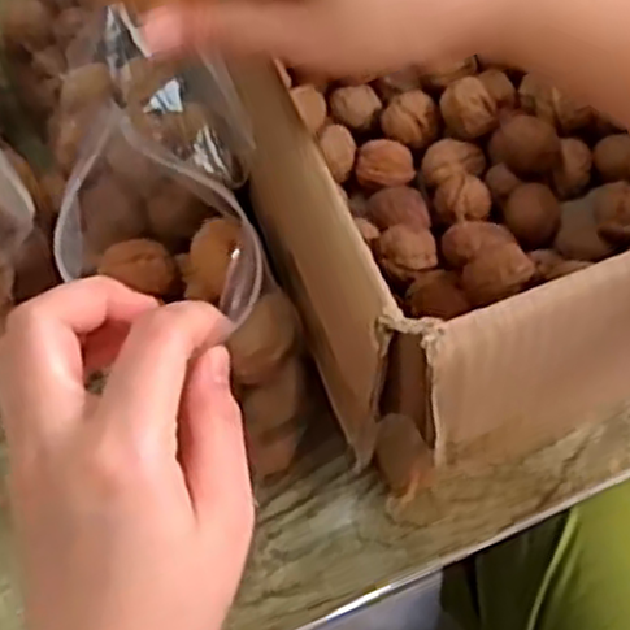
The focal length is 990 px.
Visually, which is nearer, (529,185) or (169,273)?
(169,273)

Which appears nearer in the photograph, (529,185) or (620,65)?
(620,65)

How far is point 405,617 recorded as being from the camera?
117.9cm

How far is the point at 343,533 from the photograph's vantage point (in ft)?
1.617

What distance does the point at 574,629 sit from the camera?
63.6cm

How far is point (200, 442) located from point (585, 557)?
0.405m

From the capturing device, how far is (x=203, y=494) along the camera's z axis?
1.091ft

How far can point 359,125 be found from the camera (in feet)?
1.844

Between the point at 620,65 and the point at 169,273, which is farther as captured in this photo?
the point at 169,273

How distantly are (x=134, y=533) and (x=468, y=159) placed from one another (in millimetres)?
309

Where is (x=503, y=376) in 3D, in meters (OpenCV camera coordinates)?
(0.069, 0.022, 0.359)

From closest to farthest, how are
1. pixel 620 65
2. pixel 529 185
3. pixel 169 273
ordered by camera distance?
pixel 620 65 < pixel 169 273 < pixel 529 185

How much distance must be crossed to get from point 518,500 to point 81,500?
9.69 inches

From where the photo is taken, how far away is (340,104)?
0.564 m

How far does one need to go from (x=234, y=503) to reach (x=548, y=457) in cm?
21.4

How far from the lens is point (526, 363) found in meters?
0.354

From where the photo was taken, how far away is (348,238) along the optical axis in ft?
1.136

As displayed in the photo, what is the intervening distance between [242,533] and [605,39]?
0.200 m

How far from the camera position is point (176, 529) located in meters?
0.318

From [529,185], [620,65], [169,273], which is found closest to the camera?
[620,65]

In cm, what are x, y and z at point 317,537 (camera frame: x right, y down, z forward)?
(0.3, 10.5, 49.6)

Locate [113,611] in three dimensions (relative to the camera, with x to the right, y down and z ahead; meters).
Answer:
(-0.057, 0.086, 0.315)

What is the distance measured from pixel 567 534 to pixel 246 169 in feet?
1.245
